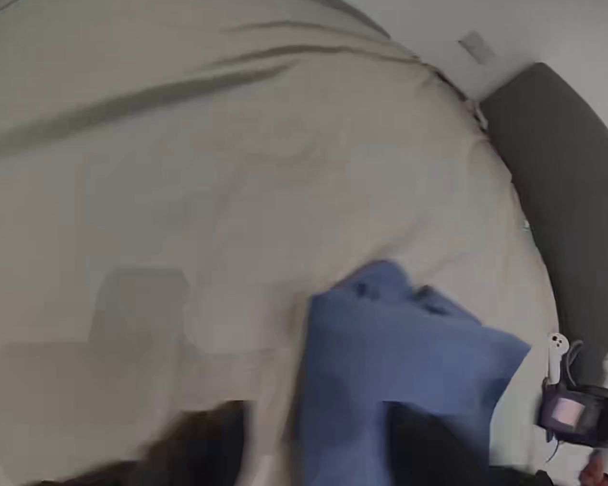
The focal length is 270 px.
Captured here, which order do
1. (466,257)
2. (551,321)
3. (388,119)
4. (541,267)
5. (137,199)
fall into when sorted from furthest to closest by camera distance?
(541,267) > (551,321) > (388,119) > (466,257) > (137,199)

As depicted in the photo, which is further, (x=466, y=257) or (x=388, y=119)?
(x=388, y=119)

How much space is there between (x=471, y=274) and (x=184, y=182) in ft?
1.157

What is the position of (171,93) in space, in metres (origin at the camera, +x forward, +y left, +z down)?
(0.209, 0.120, -0.139)

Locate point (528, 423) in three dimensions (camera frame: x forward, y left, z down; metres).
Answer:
(0.300, -0.408, 0.308)

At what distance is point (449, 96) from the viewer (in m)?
0.867

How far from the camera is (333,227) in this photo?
0.228 metres

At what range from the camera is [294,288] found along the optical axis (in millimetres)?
183

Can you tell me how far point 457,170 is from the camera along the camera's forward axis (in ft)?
1.539

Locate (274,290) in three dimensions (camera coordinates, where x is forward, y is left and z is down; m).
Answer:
(0.176, 0.019, 0.030)

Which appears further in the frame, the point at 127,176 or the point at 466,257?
the point at 466,257

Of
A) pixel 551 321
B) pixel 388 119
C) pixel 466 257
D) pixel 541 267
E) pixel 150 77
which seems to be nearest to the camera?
pixel 150 77

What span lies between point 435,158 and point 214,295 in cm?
43.0

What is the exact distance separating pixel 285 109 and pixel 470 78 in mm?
1300

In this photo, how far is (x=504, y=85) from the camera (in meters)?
0.980

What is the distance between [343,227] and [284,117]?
0.440ft

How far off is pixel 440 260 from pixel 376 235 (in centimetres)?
10.4

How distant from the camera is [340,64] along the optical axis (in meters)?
0.424

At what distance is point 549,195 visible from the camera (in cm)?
72.5

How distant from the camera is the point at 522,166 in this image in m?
0.852

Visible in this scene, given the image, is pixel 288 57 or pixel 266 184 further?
pixel 288 57

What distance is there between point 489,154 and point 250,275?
0.927 meters

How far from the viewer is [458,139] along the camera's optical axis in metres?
0.588
